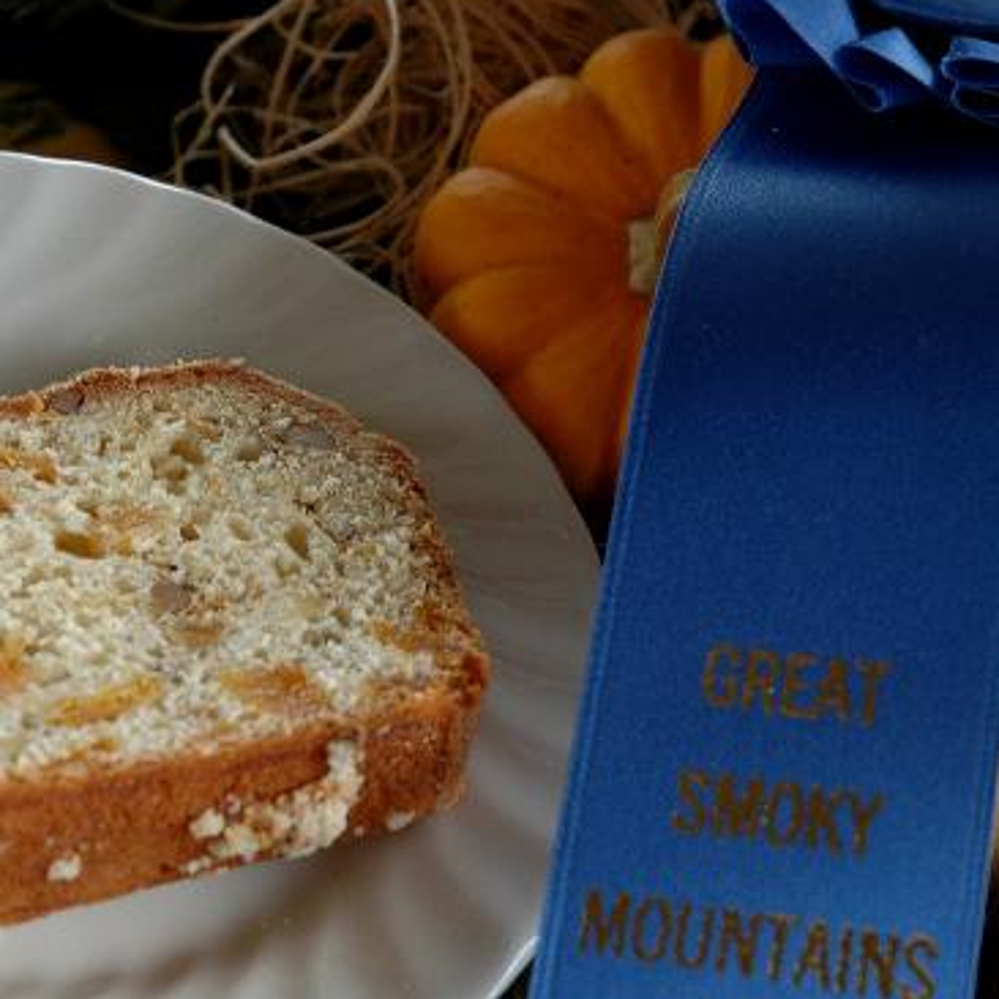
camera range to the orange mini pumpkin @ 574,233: 48.8 cm.
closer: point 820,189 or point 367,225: Point 820,189.
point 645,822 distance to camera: 39.7 cm.
